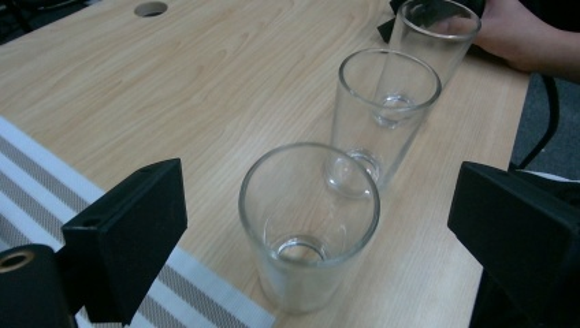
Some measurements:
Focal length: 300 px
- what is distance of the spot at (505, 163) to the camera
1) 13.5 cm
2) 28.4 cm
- 2) 28.4 cm
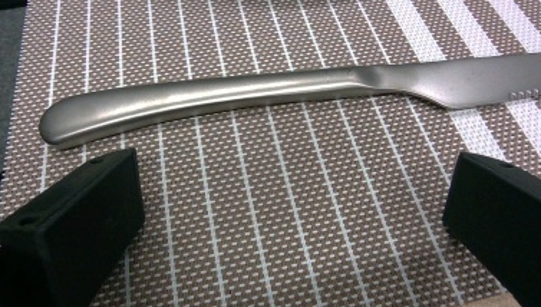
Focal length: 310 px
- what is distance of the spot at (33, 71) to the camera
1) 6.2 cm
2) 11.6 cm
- 2) 11.6 cm
